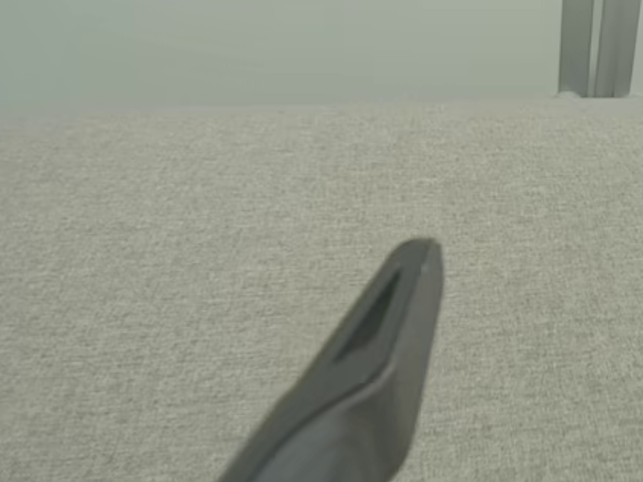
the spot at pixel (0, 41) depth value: 31.0 inches
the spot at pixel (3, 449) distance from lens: 10.0 inches
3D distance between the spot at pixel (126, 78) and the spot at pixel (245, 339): 22.6 inches
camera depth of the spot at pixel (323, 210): 13.2 inches
